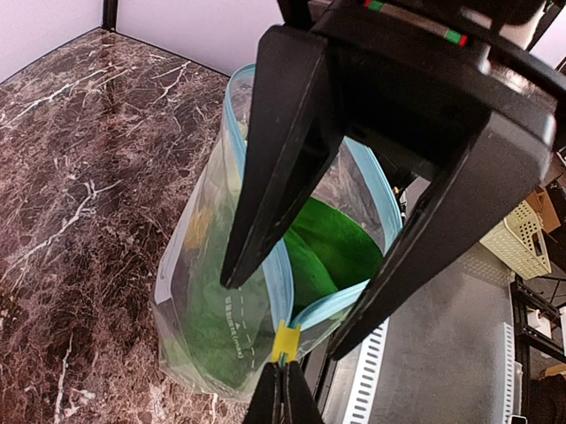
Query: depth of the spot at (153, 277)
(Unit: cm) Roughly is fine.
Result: 34 centimeters
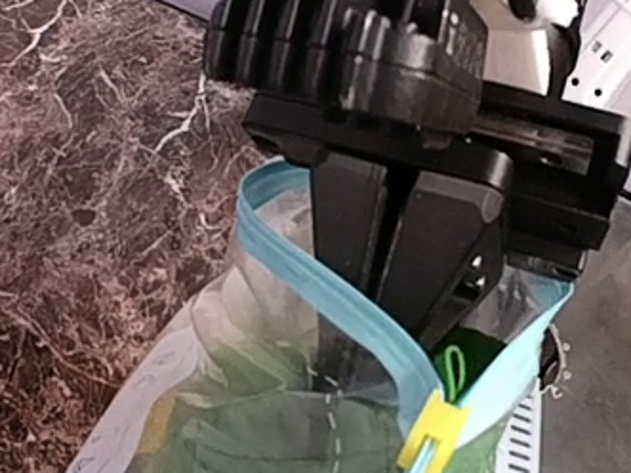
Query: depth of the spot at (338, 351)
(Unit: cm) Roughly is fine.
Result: 15 centimeters
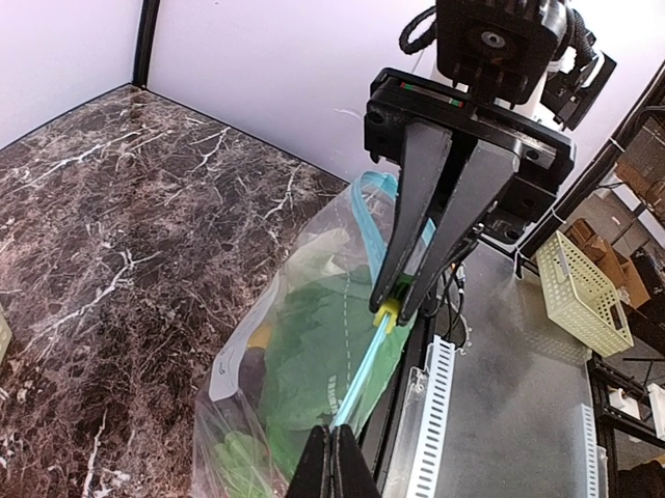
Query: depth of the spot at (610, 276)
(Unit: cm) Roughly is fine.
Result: 257 centimeters
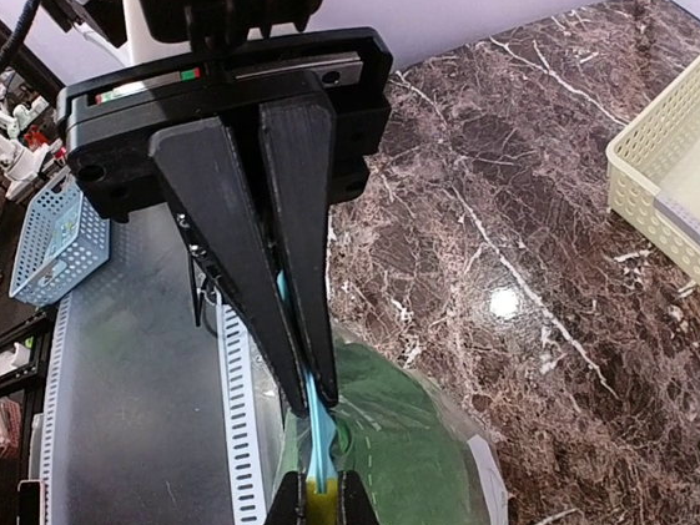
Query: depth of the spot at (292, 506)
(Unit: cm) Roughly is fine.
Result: 7 centimeters
